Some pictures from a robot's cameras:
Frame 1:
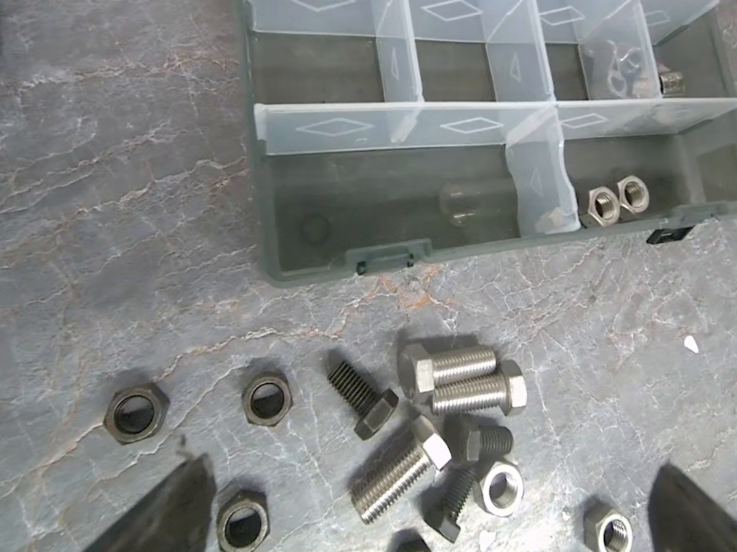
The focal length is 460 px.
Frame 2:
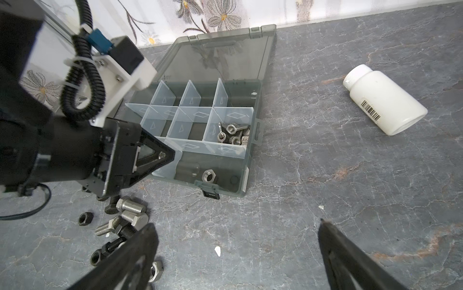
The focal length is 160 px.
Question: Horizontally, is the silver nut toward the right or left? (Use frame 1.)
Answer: Right.

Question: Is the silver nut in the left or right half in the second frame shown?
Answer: Left.

